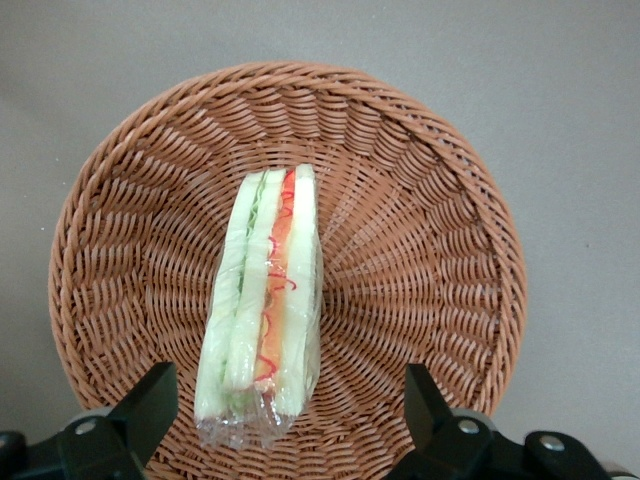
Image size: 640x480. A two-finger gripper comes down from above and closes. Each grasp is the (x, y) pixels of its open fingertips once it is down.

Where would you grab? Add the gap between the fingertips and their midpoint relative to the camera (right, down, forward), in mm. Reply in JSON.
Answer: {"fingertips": [[177, 320], [345, 318]], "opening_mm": 83, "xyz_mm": [-30, 37, 190]}

